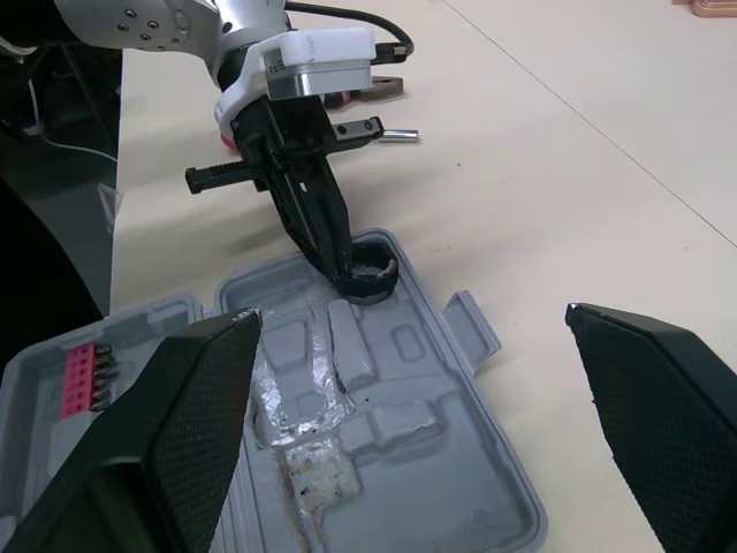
What depth does the camera see pixel (x=25, y=48) at, in centimetres? Format: JSON
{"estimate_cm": 27.7}

What depth does the camera see pixel (x=337, y=535) at, in centimetres? Format: JSON
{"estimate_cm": 20.2}

What depth does the camera see pixel (x=434, y=394) at, in centimetres? Format: JSON
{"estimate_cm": 23.3}

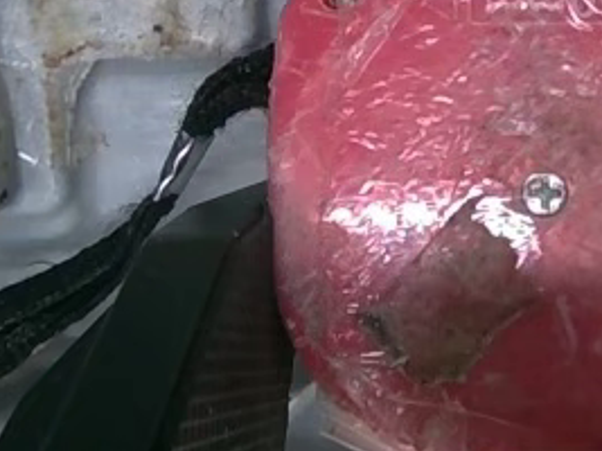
What depth does the camera see pixel (x=143, y=102) at, in centimetres? Format: JSON
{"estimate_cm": 11.4}

What depth does the camera see pixel (x=544, y=215) at, in centimetres? Format: JSON
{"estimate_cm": 8.3}

What depth does the camera see pixel (x=368, y=445) at, in centimetres? Format: JSON
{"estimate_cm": 8.7}

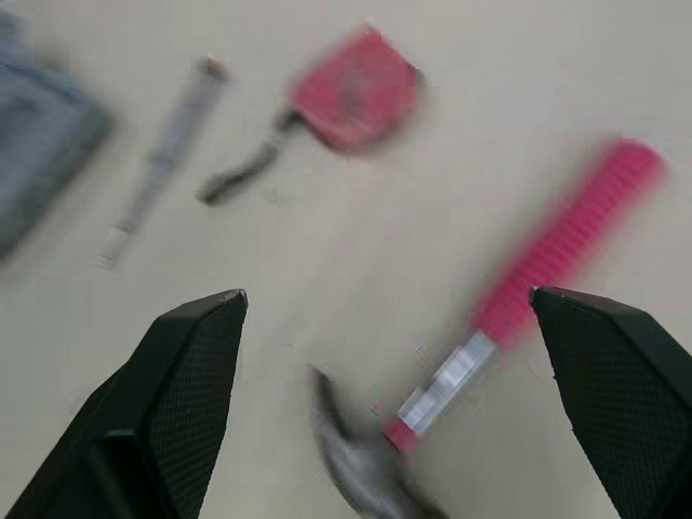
What depth does the camera see pixel (x=123, y=252) at, in centimetres? Format: JSON
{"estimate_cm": 21.3}

What depth does the camera see pixel (x=98, y=391) at, in centimetres? Format: JSON
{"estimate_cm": 6.3}

What depth does the camera see pixel (x=630, y=395) at, in centimetres? Format: JSON
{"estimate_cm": 6.8}

